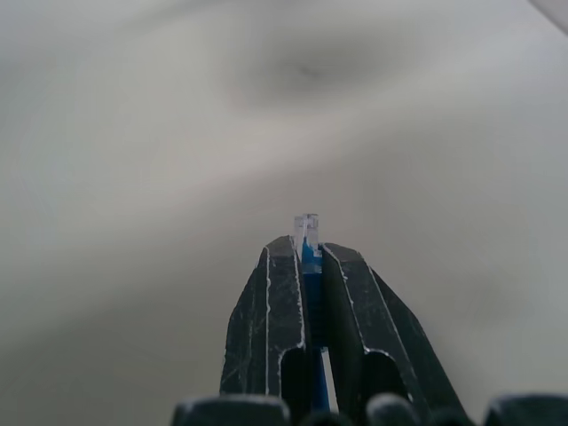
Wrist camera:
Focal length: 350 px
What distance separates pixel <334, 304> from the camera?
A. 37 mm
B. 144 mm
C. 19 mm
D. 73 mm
D.
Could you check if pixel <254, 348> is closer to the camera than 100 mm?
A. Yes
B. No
A.
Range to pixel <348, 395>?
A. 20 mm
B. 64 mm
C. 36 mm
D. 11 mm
B.
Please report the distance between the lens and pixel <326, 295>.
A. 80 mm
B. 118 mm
A.
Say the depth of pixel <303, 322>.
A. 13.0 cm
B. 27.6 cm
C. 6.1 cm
C.
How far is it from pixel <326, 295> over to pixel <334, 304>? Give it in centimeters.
0.7 cm
